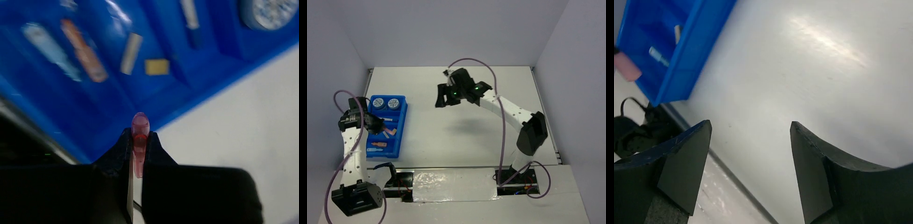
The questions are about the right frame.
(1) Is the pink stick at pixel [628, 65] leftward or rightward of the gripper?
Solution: left
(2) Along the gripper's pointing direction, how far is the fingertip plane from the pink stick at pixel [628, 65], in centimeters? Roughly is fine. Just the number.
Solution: 17
